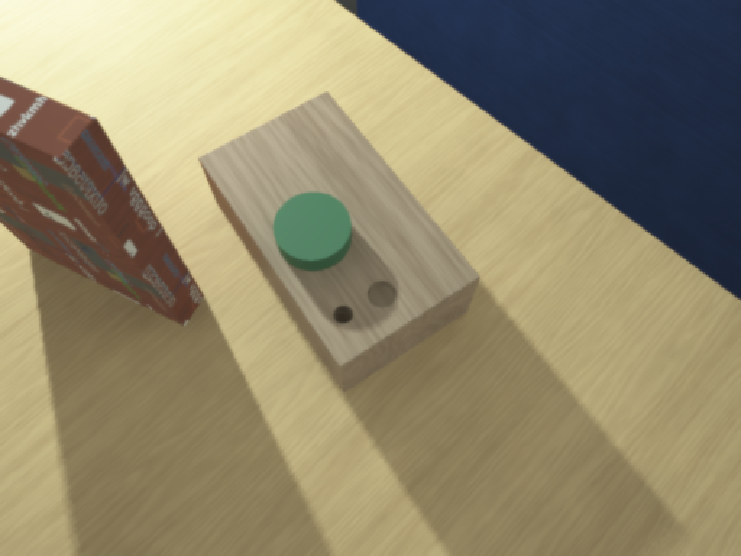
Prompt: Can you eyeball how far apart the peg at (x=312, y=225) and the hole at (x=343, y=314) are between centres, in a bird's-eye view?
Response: About 4.8 centimeters.

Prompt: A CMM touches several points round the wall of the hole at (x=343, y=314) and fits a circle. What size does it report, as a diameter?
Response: About 1.0 centimeters.

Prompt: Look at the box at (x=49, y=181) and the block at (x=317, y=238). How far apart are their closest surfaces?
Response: About 3.8 centimeters.

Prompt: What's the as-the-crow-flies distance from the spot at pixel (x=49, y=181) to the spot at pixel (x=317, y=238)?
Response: About 12.9 centimeters.

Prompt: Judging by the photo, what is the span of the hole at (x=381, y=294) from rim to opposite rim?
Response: About 1.5 centimeters.

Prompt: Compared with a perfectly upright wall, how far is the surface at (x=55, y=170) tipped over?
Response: About 0°.

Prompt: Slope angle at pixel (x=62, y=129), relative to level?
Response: About 0°.

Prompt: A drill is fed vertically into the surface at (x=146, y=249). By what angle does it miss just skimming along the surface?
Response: About 0°.

